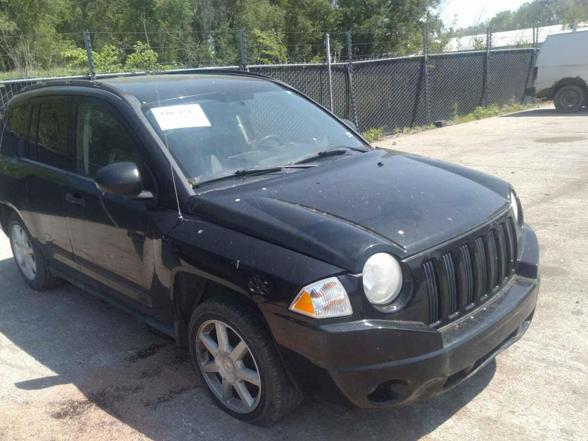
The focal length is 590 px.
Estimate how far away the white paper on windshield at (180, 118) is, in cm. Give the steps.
Edge pixels: (155, 119), (206, 115)
Real size ~ 32.3 cm
Apparent size = sqrt((206 - 155)**2 + (119 - 115)**2) = 51 px
Distance = focal length * real size / apparent size = 590 * 32.3 / 51 = 373.7 cm
